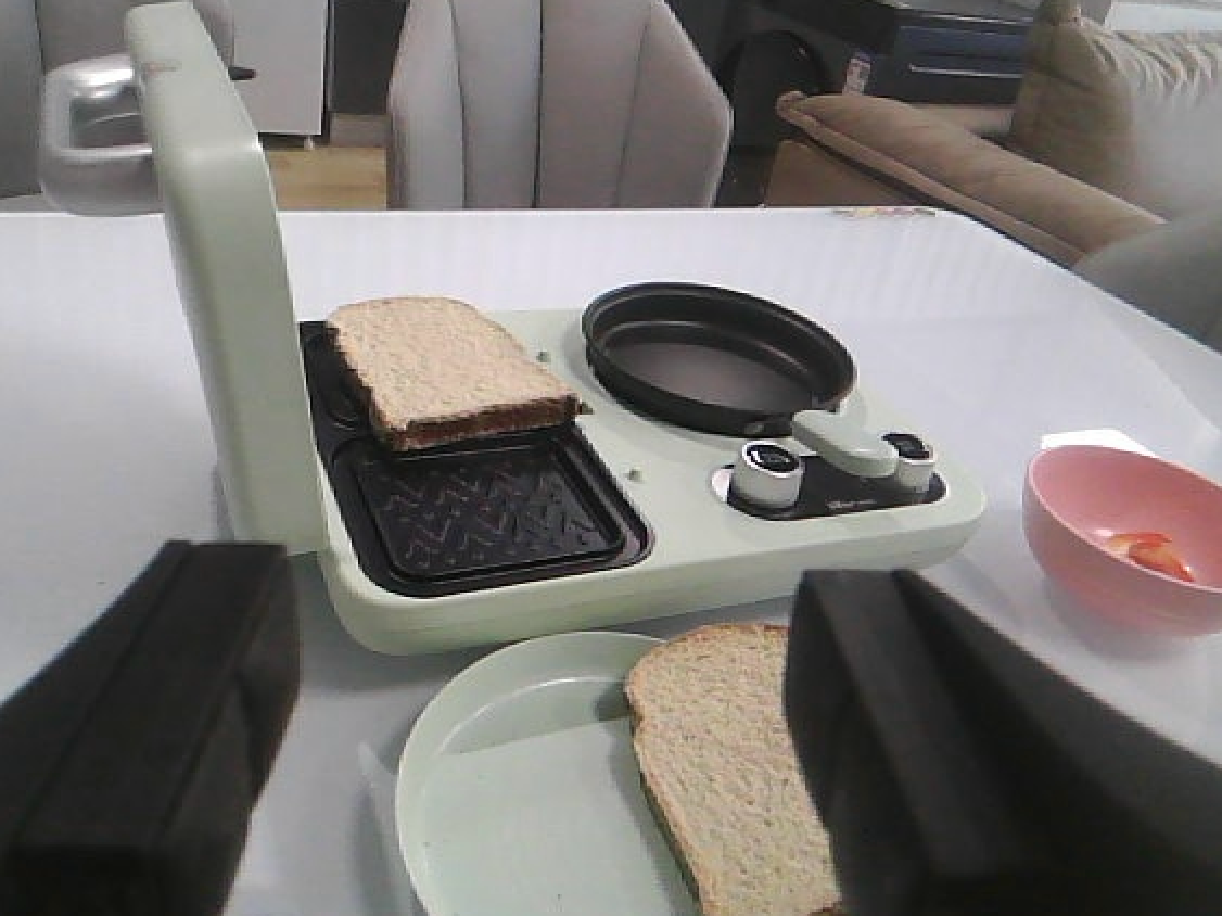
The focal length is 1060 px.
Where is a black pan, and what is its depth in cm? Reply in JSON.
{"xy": [708, 359], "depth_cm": 67.1}
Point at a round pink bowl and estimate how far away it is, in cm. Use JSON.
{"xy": [1090, 495], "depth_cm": 62.2}
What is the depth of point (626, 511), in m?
0.51
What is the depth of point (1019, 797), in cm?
7.8
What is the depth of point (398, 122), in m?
1.32
